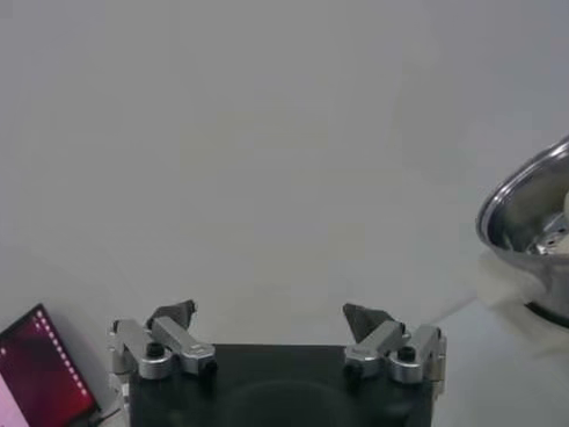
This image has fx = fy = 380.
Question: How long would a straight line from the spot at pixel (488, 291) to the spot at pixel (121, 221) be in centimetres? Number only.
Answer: 61.2

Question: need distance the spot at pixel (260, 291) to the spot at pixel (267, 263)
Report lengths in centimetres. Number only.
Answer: 5.6

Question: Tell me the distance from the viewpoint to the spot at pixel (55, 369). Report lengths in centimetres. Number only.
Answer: 71.4

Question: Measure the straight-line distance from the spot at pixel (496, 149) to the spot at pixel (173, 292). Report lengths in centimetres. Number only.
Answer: 62.3

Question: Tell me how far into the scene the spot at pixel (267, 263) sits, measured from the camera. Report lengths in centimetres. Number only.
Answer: 70.7

